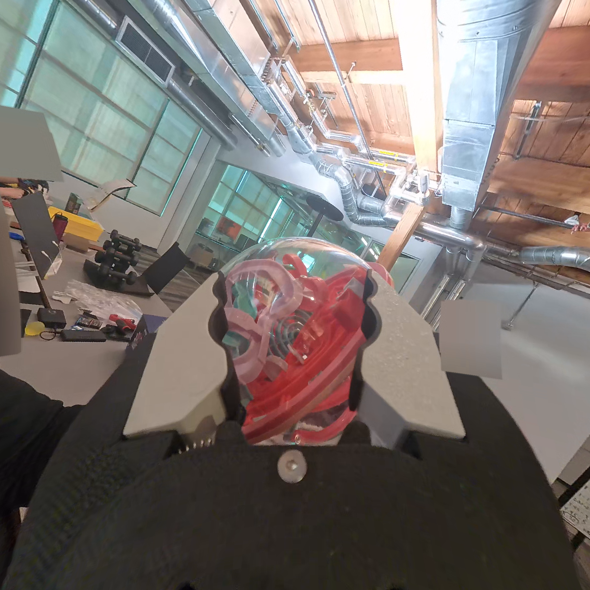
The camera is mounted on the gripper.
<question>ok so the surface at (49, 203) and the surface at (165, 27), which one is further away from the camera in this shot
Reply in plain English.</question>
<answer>Comparing the surface at (165, 27) and the surface at (49, 203), the more distant object is the surface at (165, 27).</answer>
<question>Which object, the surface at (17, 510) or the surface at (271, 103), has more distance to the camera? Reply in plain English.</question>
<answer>In terms of distance to the camera, between the surface at (17, 510) and the surface at (271, 103) the larger belongs to the surface at (271, 103).</answer>
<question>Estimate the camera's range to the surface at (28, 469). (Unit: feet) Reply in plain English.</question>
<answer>From the lens, the surface at (28, 469) is about 1.1 feet away.</answer>
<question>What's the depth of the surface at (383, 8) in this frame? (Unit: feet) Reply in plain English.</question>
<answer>The depth of the surface at (383, 8) is 6.7 feet.</answer>
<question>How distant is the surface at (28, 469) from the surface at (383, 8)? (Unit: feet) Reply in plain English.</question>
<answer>The surface at (383, 8) and the surface at (28, 469) sit about 10.7 feet from each other.</answer>
